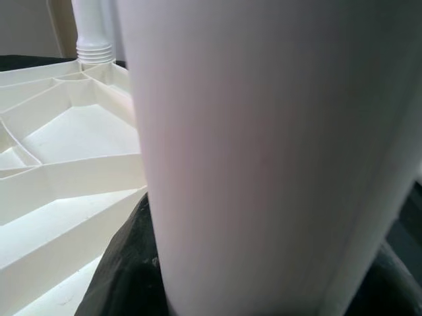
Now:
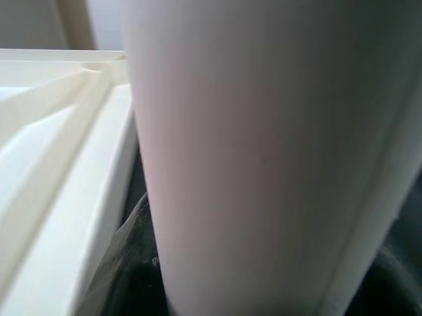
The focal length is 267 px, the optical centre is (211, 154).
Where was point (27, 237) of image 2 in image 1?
out of view
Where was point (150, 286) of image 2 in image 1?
on the gripper
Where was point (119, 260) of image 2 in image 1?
on the gripper
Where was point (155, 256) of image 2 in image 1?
on the gripper
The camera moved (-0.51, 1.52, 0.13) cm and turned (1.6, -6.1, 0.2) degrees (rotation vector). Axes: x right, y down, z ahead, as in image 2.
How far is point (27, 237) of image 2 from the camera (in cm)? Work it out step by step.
Same point in image 1: out of view, so can't triangulate
Estimated depth ≈ 18.9 cm
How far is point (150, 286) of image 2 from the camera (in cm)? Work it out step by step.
Same point in image 1: it moves with the camera, so can't triangulate
Estimated depth ≈ 5.7 cm
